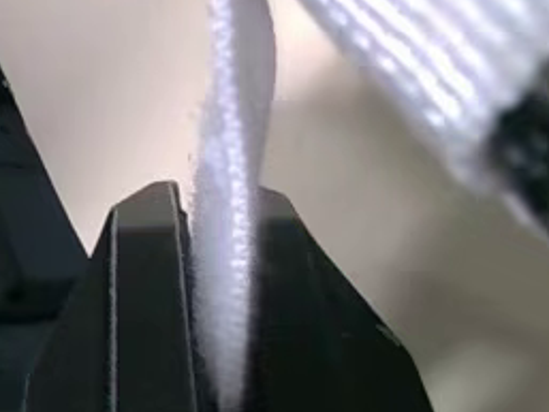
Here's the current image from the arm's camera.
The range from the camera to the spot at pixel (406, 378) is 7.2cm.
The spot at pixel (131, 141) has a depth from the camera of 14.2cm.
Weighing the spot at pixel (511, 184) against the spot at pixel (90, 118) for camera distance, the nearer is the spot at pixel (511, 184).
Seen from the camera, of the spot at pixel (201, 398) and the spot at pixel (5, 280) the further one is the spot at pixel (5, 280).
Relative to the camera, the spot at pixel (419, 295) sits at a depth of 11.3cm.
